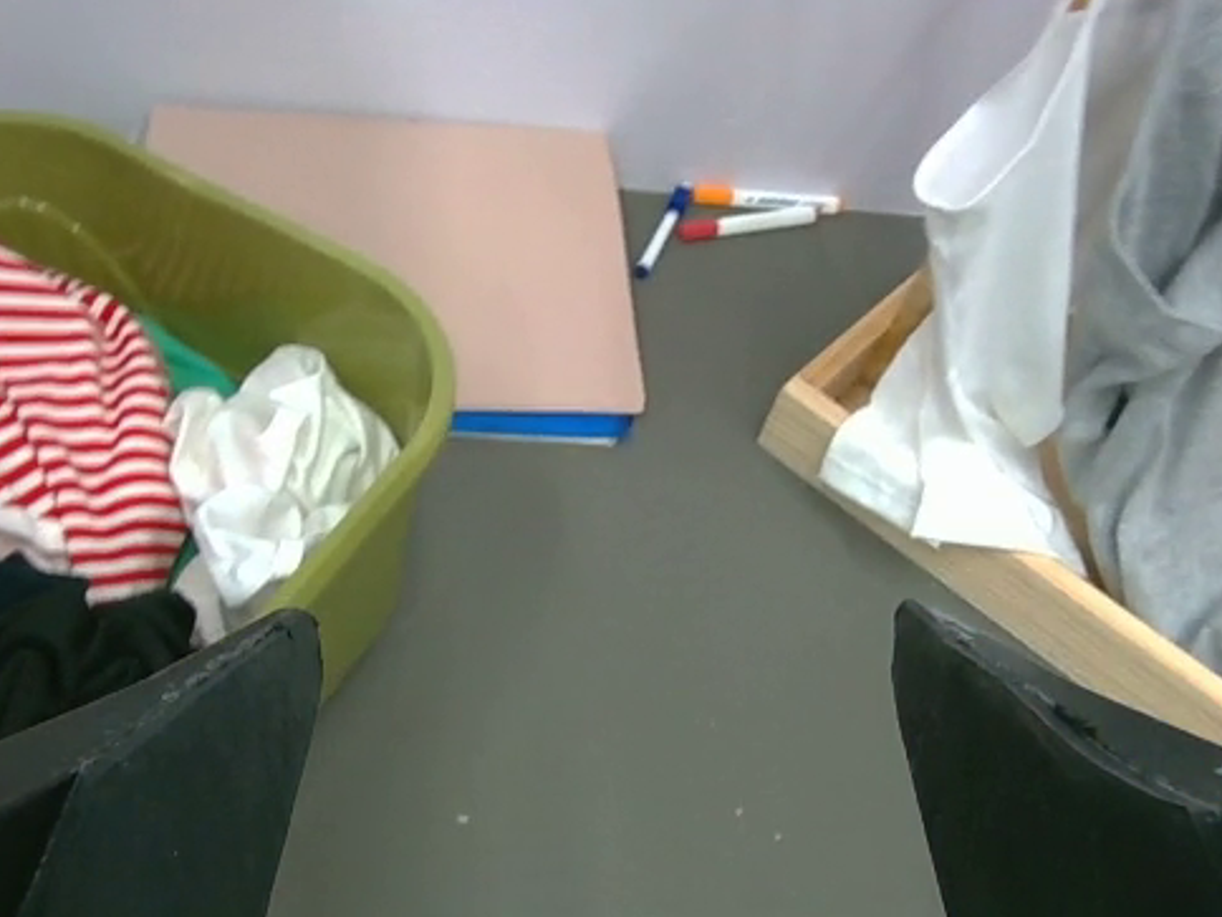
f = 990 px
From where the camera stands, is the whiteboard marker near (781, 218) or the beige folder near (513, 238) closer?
beige folder
